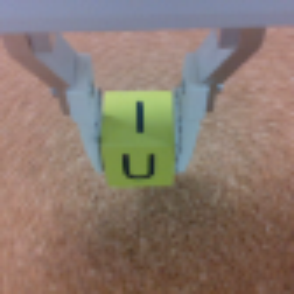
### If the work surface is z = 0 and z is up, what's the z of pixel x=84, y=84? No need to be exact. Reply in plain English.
Its height is 10 cm.

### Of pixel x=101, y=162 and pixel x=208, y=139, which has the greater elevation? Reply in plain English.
Pixel x=101, y=162 is higher.

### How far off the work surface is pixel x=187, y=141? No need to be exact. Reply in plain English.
Its height is 6 cm.

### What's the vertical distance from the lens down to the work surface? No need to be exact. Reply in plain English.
The camera is at 20 cm.

